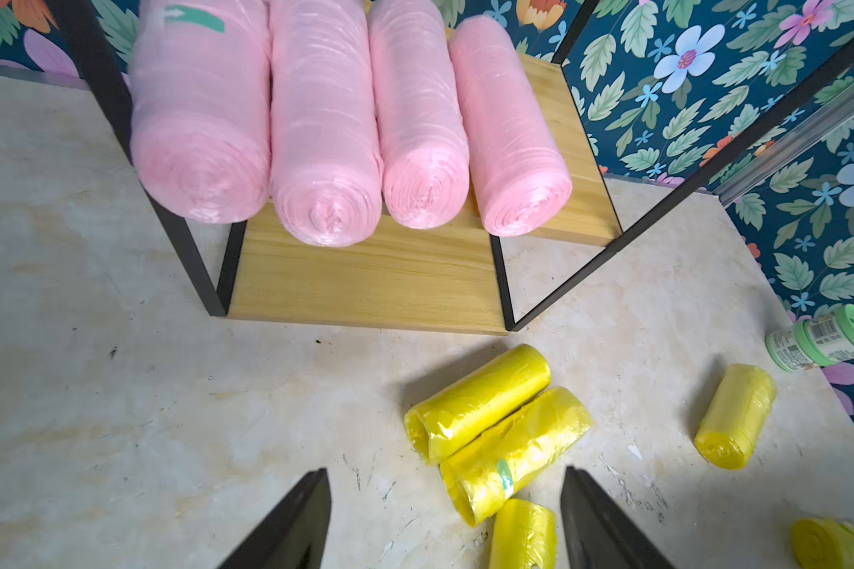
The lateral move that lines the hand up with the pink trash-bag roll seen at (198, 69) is 4 inches to the left.
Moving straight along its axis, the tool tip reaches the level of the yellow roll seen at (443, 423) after 6 inches.
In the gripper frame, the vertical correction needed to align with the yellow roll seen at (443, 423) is 5 inches down.
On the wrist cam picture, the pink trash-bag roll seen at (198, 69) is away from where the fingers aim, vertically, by 4 inches up.
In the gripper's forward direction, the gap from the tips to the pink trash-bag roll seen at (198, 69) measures 4 inches.
